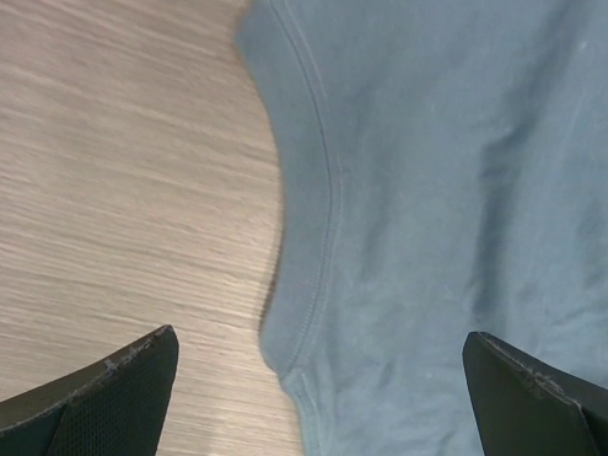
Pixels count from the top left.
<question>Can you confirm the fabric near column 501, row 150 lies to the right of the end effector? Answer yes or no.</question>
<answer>Yes.</answer>
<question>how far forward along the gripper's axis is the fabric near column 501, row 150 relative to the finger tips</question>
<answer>~14.1 centimetres.</answer>
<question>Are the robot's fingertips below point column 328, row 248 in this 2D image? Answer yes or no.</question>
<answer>Yes.</answer>
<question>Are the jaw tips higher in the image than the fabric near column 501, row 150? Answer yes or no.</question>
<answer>No.</answer>
